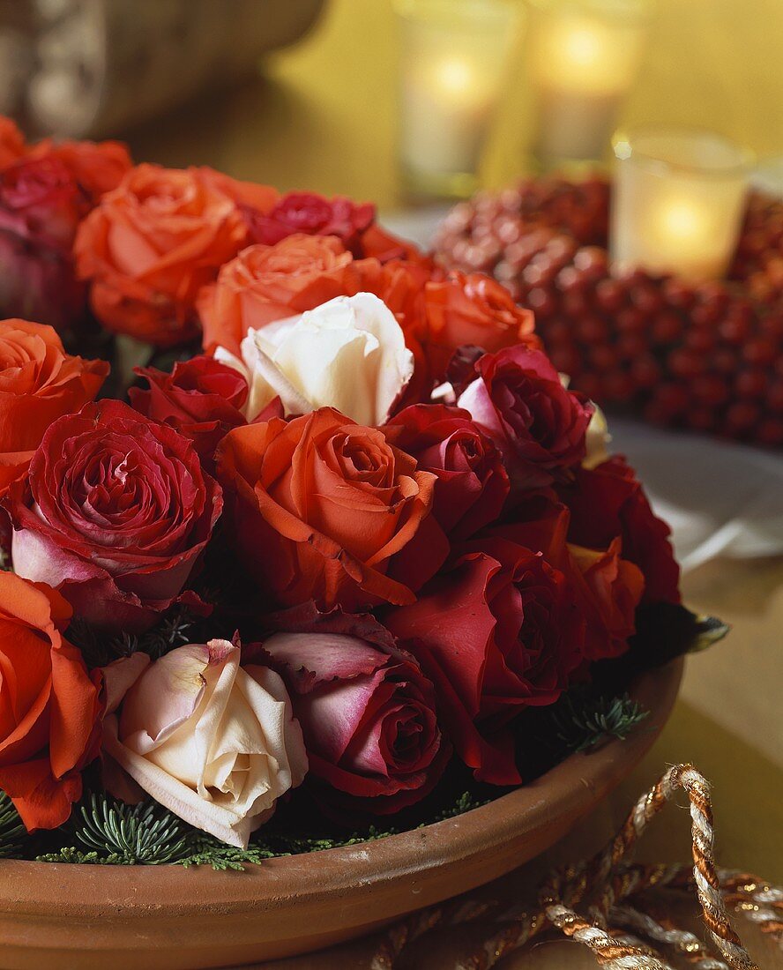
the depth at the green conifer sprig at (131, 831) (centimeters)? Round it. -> 43 cm
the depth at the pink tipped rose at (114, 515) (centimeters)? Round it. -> 43 cm
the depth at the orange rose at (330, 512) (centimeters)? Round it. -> 44 cm
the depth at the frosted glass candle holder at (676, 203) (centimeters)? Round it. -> 84 cm
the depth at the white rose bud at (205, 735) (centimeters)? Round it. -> 42 cm
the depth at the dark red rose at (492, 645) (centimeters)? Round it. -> 45 cm
